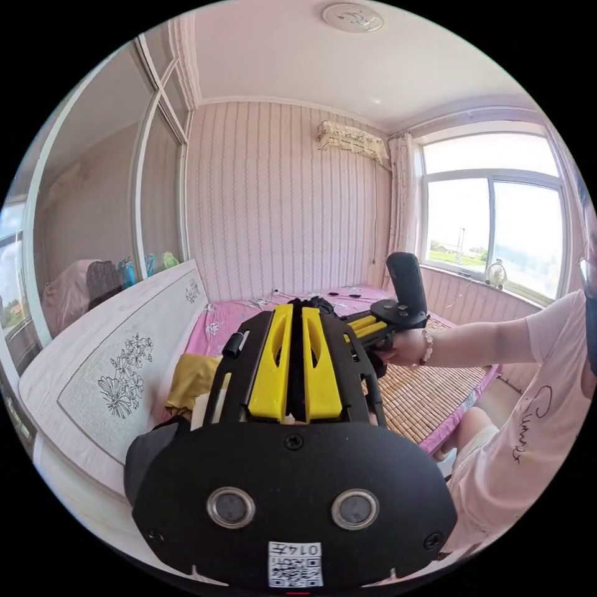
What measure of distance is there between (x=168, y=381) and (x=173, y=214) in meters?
1.699

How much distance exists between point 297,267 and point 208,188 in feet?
4.571

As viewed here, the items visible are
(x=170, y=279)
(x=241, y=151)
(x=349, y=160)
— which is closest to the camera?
(x=170, y=279)

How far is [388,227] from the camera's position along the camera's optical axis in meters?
2.405

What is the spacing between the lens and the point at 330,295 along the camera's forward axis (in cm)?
210.5

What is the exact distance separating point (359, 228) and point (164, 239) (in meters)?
2.441

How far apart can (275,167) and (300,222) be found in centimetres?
72.8

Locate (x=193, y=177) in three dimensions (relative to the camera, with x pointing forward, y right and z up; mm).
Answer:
(1362, -1145, 1356)

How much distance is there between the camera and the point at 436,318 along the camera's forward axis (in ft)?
4.882

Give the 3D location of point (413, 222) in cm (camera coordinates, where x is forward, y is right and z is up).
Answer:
(207.5, 164.7, 119.9)

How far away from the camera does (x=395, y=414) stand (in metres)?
0.619

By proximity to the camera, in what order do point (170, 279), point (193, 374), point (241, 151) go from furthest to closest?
point (241, 151) → point (170, 279) → point (193, 374)

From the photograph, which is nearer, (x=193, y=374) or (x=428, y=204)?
(x=193, y=374)

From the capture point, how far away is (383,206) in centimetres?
224.1

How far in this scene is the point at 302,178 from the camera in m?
1.749

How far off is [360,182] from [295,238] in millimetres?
1249

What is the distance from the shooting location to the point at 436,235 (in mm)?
2023

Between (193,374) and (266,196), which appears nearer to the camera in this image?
(193,374)

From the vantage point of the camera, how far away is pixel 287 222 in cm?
190.2

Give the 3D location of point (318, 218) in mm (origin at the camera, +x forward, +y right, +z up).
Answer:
(1997, 211, 1056)

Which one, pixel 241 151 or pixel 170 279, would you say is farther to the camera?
pixel 241 151

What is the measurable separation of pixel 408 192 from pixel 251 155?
7.096 feet

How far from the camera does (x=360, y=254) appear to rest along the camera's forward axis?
2.399 m
